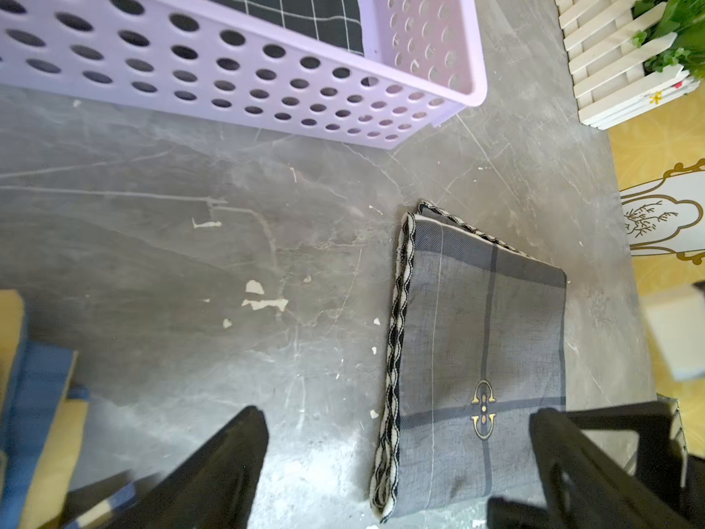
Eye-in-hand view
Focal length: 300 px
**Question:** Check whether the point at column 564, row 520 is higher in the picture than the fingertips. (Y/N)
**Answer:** N.

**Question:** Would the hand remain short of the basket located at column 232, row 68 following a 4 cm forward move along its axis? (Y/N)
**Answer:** Y

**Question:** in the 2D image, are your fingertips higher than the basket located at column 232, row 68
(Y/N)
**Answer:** N.

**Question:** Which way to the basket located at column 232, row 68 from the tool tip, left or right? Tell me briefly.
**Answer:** Should be left.

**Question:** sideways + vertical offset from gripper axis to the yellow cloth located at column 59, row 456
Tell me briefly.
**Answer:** Approximately 12.3 cm left and 2.2 cm down.

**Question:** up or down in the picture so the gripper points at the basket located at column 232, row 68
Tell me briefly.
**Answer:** Up from the camera's view.

